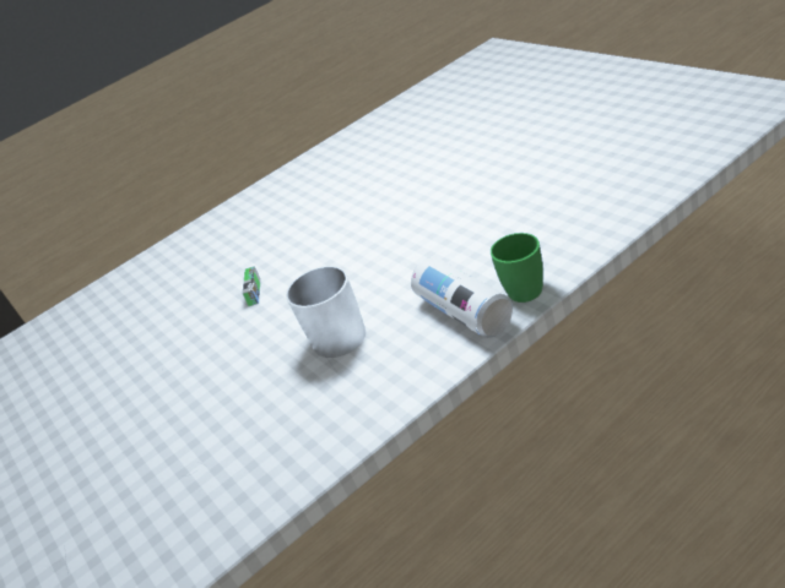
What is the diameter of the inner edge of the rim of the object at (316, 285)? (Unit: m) approx. 0.072 m
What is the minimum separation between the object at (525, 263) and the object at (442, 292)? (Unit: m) approx. 0.015 m
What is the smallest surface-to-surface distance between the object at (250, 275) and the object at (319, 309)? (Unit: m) approx. 0.131 m
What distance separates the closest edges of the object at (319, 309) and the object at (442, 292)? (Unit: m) approx. 0.068 m
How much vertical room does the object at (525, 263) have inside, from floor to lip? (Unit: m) approx. 0.064 m
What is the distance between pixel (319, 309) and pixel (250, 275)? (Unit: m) approx. 0.239 m
